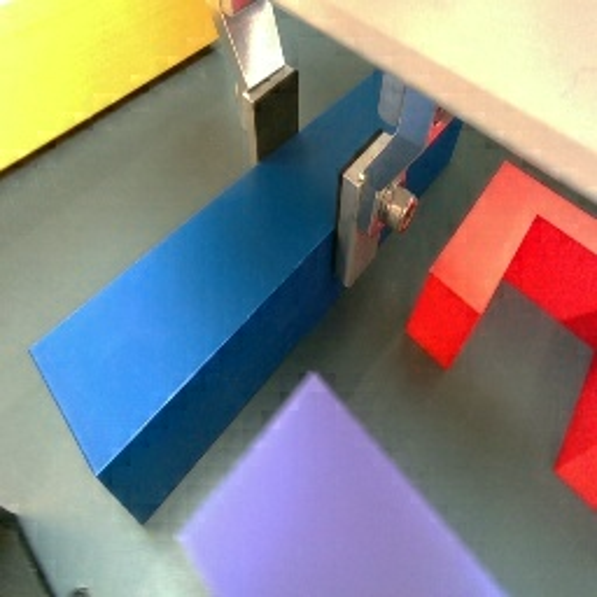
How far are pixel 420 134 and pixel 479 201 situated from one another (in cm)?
6.1

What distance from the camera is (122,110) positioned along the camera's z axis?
0.211 metres

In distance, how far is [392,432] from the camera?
0.433 ft

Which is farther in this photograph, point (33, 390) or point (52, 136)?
point (52, 136)

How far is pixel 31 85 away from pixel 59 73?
13 millimetres

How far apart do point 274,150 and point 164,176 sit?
0.071 metres

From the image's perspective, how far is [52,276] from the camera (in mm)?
156

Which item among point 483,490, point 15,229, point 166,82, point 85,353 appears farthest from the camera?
point 166,82

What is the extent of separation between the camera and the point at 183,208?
17.8cm

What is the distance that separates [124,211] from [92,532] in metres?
0.108

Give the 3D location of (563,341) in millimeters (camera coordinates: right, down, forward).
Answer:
(115, 14, 153)

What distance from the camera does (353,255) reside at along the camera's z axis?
12.0 centimetres

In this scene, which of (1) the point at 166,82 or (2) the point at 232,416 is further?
(1) the point at 166,82

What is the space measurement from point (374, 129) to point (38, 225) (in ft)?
0.512

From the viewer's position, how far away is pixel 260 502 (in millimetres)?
56

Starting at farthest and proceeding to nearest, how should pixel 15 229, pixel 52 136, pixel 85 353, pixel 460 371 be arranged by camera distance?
pixel 52 136, pixel 15 229, pixel 460 371, pixel 85 353

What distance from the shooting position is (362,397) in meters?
0.138

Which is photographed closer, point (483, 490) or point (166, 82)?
point (483, 490)

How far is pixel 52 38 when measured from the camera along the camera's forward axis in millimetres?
171

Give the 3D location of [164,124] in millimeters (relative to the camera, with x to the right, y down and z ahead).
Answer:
(-73, -74, 207)

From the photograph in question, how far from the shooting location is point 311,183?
5.29 inches

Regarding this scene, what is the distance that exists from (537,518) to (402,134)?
10.5cm

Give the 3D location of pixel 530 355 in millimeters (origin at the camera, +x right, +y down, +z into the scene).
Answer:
(99, 18, 149)
